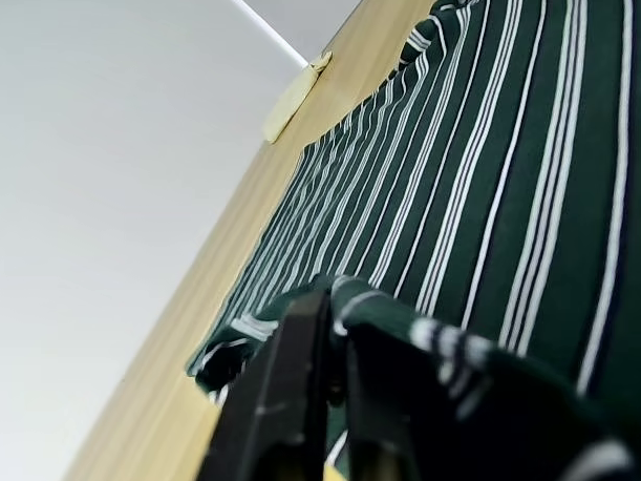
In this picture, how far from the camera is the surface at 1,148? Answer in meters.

Looks like 0.542 m.

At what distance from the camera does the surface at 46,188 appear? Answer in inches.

22.5 in from the camera.

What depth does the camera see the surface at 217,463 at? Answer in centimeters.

It's roughly 4.4 cm from the lens.

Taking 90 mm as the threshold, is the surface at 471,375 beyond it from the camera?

No.

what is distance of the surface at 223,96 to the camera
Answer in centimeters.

Close to 77.0 cm.

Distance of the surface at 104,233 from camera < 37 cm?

No.

